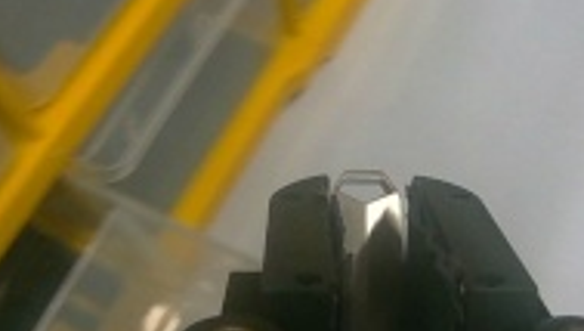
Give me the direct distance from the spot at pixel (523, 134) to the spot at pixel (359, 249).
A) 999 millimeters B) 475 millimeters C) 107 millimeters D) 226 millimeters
D)
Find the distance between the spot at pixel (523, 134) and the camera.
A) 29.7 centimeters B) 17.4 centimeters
A)
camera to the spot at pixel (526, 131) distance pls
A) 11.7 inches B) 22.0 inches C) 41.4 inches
A)
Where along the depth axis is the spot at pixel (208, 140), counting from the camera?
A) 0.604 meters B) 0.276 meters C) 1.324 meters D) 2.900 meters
B)
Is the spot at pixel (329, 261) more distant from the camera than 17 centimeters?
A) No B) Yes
A)
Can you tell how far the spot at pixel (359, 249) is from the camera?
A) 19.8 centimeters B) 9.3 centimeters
B)
